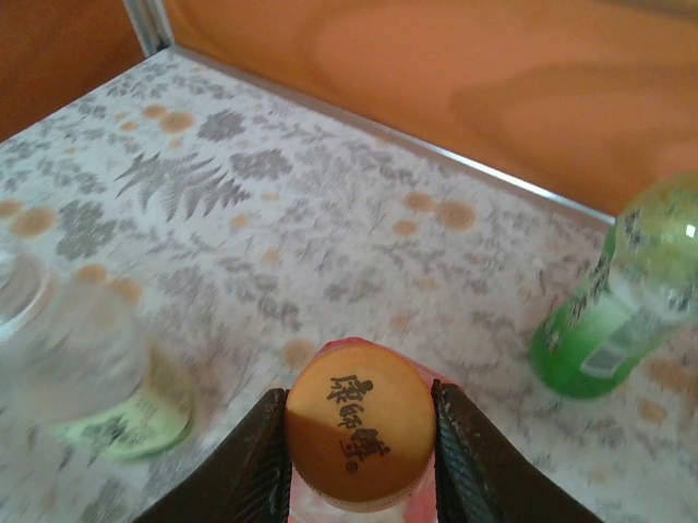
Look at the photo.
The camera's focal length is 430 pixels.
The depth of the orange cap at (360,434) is 0.08 m.
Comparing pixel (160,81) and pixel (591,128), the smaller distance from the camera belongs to pixel (591,128).
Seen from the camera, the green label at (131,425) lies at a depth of 0.23 m.
